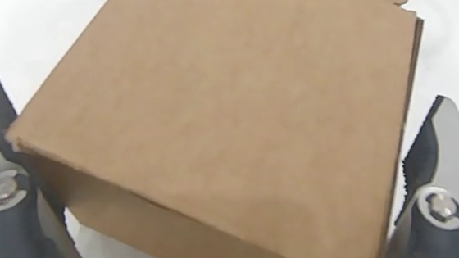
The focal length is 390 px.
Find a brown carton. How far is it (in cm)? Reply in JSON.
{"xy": [239, 76], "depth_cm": 9.8}
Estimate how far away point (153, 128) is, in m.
0.086
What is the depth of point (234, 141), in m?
0.090
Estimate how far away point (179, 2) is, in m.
0.108
